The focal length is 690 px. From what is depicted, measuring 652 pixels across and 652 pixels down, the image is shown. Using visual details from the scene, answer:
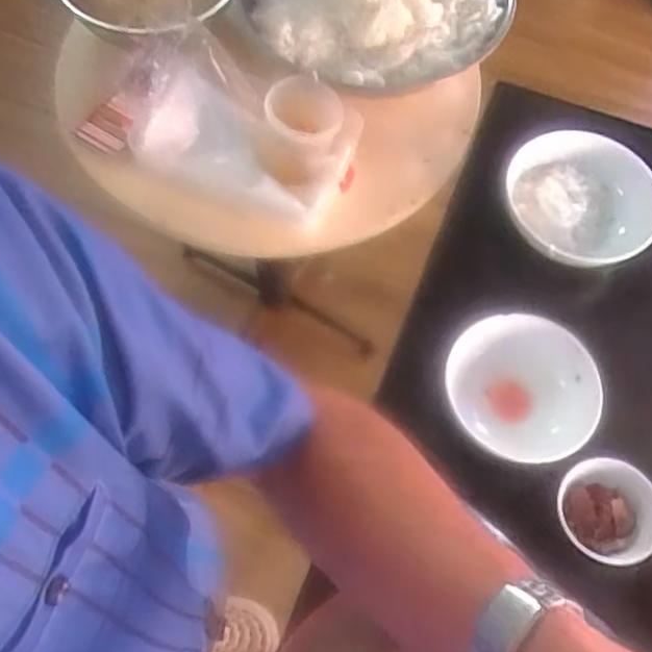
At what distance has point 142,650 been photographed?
35.5cm

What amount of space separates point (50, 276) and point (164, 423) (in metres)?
0.09

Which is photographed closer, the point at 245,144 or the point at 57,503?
the point at 57,503

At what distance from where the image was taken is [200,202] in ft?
2.85

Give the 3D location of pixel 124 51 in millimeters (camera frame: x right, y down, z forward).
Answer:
(-253, -345, 873)

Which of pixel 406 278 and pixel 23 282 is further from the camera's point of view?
pixel 406 278

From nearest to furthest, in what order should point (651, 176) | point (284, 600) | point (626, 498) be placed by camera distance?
point (626, 498), point (651, 176), point (284, 600)

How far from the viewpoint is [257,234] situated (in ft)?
2.84

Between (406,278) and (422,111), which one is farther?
(406,278)

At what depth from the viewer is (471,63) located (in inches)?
34.45

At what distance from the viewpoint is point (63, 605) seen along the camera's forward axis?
0.882ft

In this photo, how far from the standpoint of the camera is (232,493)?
1415mm

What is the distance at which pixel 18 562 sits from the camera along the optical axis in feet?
0.83

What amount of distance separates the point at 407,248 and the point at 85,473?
1.30 metres

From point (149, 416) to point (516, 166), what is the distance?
2.279 feet

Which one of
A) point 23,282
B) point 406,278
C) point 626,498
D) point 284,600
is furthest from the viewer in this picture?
point 406,278

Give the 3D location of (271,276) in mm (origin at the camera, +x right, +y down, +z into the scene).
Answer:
(-127, -114, 1604)

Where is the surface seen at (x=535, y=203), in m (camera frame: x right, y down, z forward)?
(0.268, -0.156, 0.885)

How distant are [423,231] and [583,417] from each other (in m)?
0.82

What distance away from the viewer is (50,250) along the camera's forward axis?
0.26 meters

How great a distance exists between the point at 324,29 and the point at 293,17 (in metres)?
0.06

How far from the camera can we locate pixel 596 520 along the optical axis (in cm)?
73.5

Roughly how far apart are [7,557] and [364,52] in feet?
2.48
